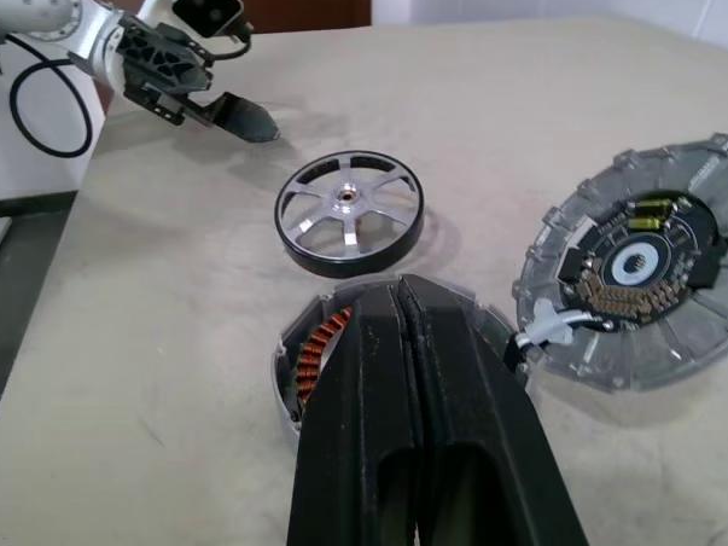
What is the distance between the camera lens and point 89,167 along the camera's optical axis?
36.4cm

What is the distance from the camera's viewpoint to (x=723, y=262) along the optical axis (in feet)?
0.445

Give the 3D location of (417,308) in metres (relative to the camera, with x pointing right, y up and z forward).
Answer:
(0.009, -0.006, 0.079)

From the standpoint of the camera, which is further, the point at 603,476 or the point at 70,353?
the point at 70,353

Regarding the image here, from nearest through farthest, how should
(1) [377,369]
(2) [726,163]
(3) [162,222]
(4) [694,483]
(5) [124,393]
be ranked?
1. (1) [377,369]
2. (2) [726,163]
3. (4) [694,483]
4. (5) [124,393]
5. (3) [162,222]

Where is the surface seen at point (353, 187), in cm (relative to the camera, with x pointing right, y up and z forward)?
(-0.7, 4.9, 27.5)

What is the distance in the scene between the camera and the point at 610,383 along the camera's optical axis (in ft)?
0.478

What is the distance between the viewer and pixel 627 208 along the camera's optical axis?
173 millimetres

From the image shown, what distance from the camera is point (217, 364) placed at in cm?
21.3

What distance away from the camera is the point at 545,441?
0.204 ft

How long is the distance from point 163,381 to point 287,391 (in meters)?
0.064

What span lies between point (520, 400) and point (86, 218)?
1.055 feet

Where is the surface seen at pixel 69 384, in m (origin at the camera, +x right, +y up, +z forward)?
(-0.129, -0.049, 0.205)

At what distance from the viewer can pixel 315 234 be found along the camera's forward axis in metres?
0.272

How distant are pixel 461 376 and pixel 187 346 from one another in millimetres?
184

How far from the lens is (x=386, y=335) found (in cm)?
7.3

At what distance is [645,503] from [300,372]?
12.8 cm

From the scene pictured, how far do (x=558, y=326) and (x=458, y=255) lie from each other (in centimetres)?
11.1

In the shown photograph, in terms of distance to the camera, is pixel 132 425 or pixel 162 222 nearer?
pixel 132 425

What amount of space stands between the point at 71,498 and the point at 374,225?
19.8cm

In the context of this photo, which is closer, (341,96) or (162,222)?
(162,222)

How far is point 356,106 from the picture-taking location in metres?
0.457

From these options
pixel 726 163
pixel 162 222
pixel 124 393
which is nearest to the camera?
pixel 726 163
